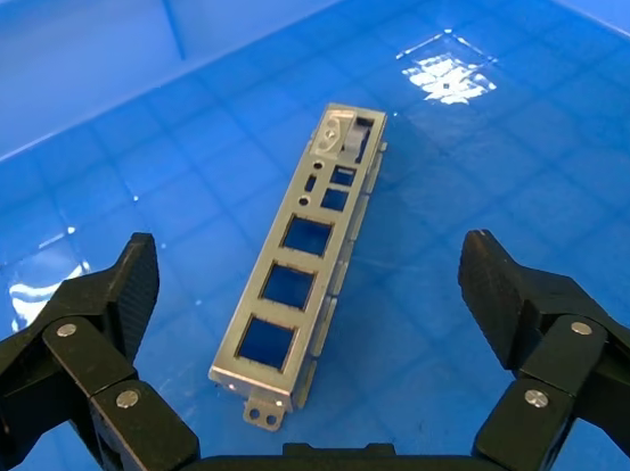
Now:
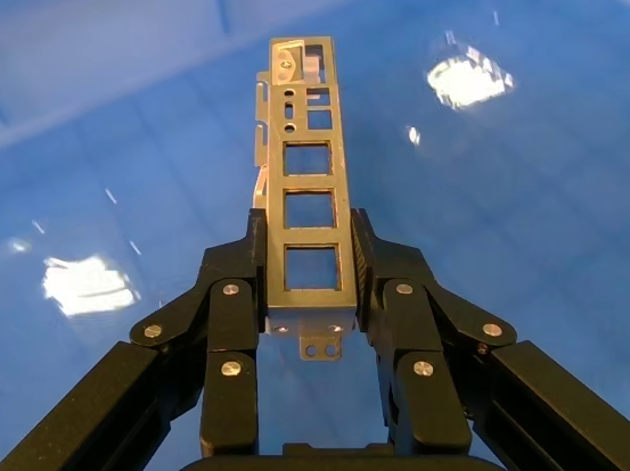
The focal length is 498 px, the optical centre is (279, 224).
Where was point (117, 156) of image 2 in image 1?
[82, 183]
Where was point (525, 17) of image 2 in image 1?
[486, 21]
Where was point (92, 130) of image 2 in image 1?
[56, 157]
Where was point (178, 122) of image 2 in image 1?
[142, 145]
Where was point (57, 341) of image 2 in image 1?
hidden
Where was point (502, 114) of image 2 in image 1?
[466, 121]
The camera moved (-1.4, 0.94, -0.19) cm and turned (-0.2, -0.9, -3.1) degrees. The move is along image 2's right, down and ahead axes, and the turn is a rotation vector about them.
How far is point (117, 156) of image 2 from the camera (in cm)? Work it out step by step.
Same point in image 1: (82, 183)
Lens distortion: small
Without the rotation = (82, 183) rotated by (0.2, 0.9, 3.1) degrees = (93, 171)
Parallax in x = 93 - 117 = -24 px
Pixels from centre = 93 - 279 = -186 px
Depth = (focal length * move right - pixels from centre * move ahead) / parallax = (498 * (-1.4) - (-186) * (-0.19)) / (-24) = (-697.2 - 35.34) / (-24) = -732.54 / (-24) = 30.5 cm
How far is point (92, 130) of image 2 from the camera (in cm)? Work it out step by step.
Same point in image 1: (56, 157)
Lens distortion: small
Without the rotation = (56, 157) rotated by (0.2, 0.9, 3.1) degrees = (69, 144)
Parallax in x = 69 - 92 = -23 px
Pixels from centre = 69 - 279 = -210 px
Depth = (focal length * move right - pixels from centre * move ahead) / parallax = (498 * (-1.4) - (-210) * (-0.19)) / (-23) = (-697.2 - 39.9) / (-23) = -737.1 / (-23) = 32.0 cm
